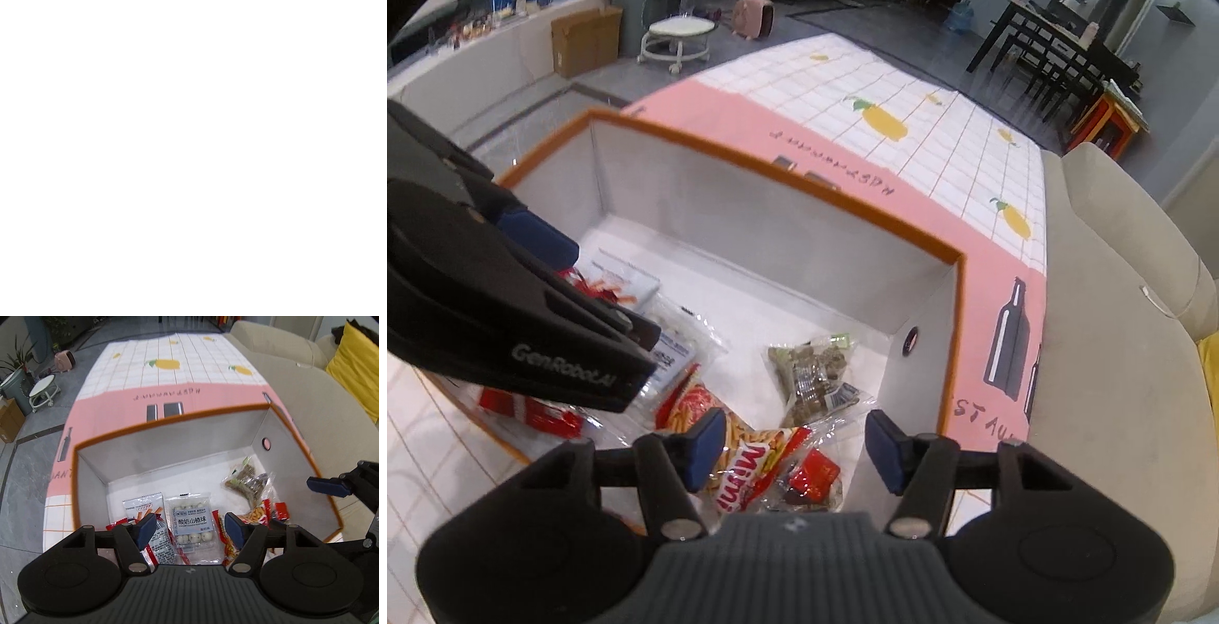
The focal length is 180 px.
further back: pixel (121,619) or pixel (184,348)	pixel (184,348)
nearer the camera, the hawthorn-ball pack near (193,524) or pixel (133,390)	hawthorn-ball pack near (193,524)
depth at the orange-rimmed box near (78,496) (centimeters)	17.3
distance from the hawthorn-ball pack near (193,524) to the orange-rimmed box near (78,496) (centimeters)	15.2
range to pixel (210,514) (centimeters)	24.2
